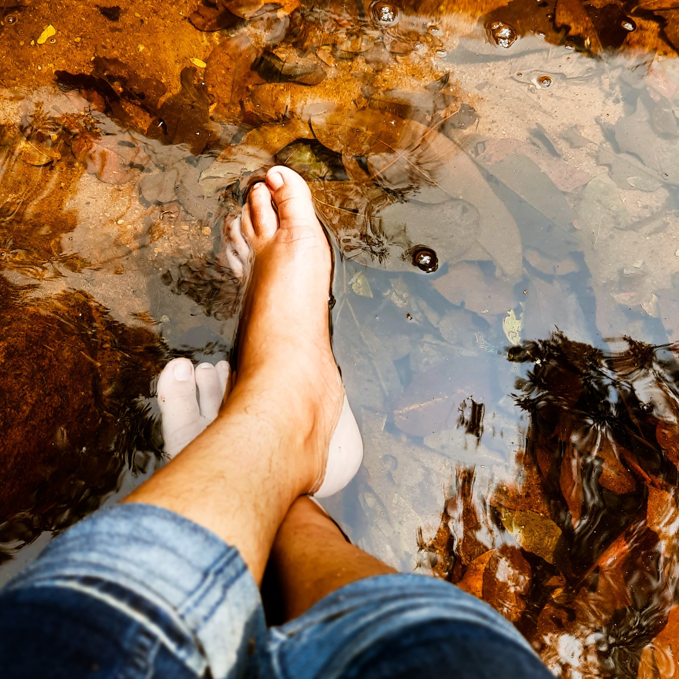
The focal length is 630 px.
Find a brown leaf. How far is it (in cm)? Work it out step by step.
Pixel: (423, 167)
Edge pixels: (333, 112), (519, 235)
Span in pixels = sqrt((519 - 333)**2 + (235 - 112)**2) = 223 px
True span ~ 18.9 cm
Depth = focal length * true span / span in pixels = 630 * 18.9 / 223 = 53.4 cm
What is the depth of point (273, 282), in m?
0.541
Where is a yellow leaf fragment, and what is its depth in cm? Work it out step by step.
Pixel: (531, 531)
Edge pixels: (498, 507), (555, 548)
Span in pixels = sqrt((555 - 498)**2 + (548 - 507)**2) = 70 px
True span ~ 5.7 cm
Depth = focal length * true span / span in pixels = 630 * 5.7 / 70 = 51.3 cm
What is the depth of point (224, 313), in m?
0.544
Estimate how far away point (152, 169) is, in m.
0.533
